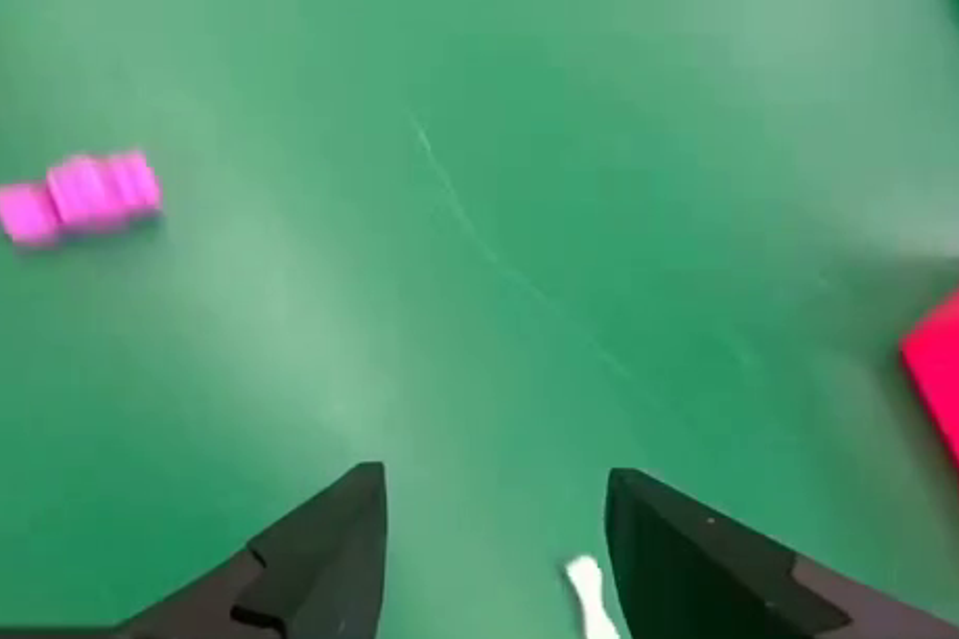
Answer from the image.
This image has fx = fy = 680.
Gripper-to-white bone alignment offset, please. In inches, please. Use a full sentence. In the wrist camera view, aligning the jaws with the white bone takes a move of 1.3 inches right and 3.1 inches down.
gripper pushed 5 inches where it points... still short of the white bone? no
